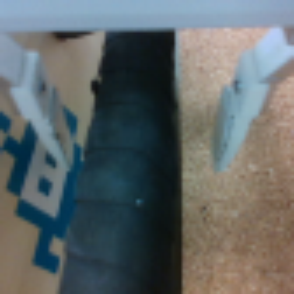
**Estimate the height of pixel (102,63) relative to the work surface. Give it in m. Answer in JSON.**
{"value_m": 0.155}

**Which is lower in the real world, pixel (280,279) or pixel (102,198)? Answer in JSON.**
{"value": "pixel (280,279)"}

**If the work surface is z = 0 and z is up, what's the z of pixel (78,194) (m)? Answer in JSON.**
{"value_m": 0.156}

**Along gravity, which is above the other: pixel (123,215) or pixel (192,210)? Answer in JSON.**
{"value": "pixel (123,215)"}

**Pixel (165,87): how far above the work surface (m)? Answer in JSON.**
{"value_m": 0.143}

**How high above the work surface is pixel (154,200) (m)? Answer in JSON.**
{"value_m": 0.148}

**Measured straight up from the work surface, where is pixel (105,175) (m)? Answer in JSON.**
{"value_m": 0.156}

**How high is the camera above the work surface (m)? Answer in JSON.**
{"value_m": 0.230}

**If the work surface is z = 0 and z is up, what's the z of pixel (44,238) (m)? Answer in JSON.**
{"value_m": 0.108}

